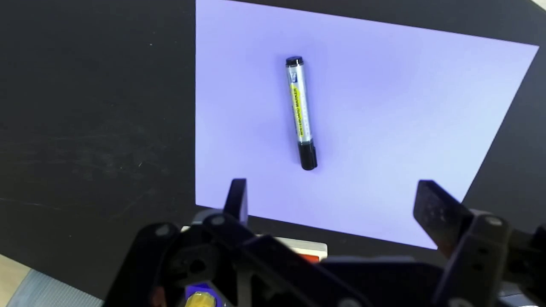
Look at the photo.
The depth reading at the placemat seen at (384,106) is 13.2 inches.
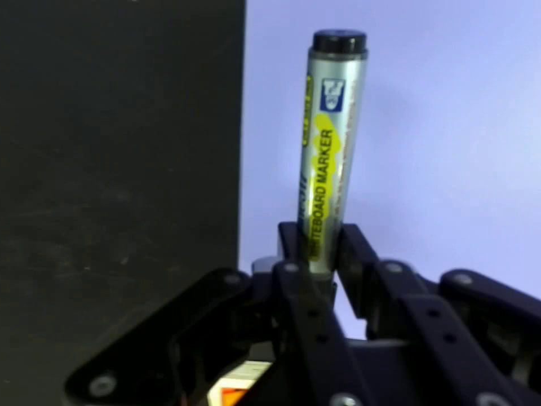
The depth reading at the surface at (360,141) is 8.4 inches.
